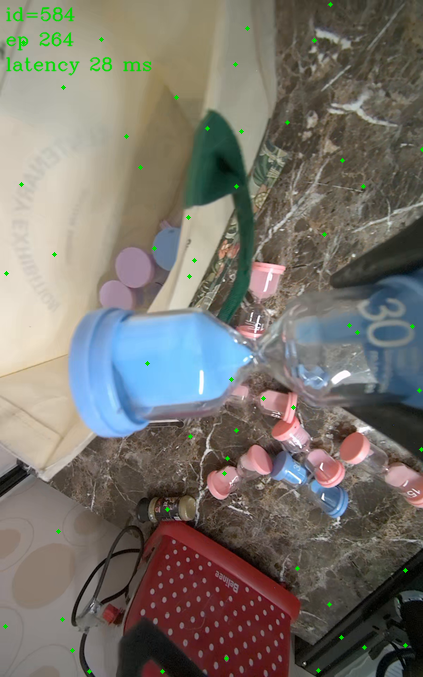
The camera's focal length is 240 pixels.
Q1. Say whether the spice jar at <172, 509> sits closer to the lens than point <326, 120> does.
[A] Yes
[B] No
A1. [B]

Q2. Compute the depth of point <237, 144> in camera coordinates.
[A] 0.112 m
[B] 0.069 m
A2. [A]

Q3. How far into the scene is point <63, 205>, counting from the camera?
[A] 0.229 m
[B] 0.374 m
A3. [A]

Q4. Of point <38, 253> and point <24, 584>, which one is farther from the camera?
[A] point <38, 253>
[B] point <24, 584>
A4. [B]

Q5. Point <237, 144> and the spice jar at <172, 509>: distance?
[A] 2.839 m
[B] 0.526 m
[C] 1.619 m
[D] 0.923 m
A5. [B]

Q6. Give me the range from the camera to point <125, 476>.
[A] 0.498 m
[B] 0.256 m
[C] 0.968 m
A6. [A]

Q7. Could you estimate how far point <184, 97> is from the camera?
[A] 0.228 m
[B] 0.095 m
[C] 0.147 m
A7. [A]

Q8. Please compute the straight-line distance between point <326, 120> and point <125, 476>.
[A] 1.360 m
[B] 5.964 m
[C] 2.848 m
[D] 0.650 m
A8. [D]

